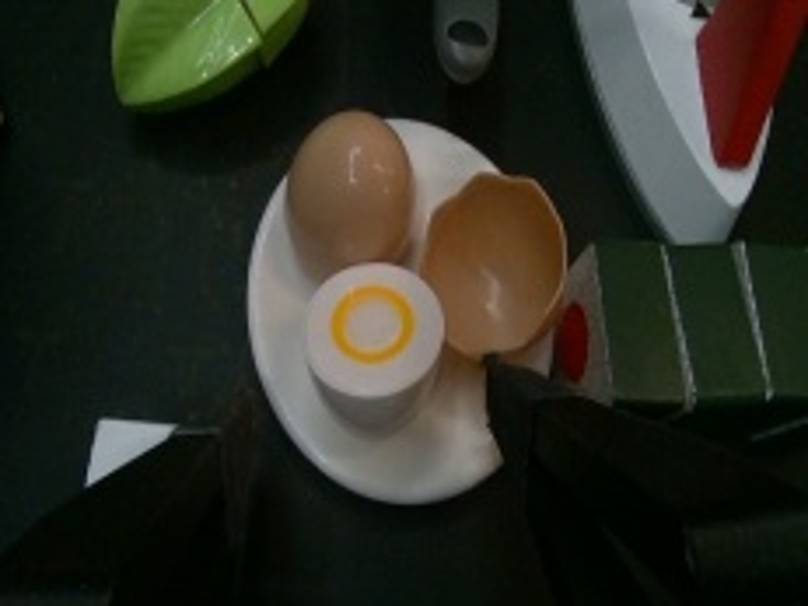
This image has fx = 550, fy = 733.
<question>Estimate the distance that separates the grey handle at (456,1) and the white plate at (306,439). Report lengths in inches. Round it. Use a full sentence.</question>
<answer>As the crow flies, the grey handle at (456,1) to the white plate at (306,439) is 5in.</answer>
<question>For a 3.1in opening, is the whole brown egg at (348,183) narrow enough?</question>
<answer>yes</answer>
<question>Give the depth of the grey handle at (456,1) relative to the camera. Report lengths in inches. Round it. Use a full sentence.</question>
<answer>The grey handle at (456,1) sits 7in from the camera.</answer>
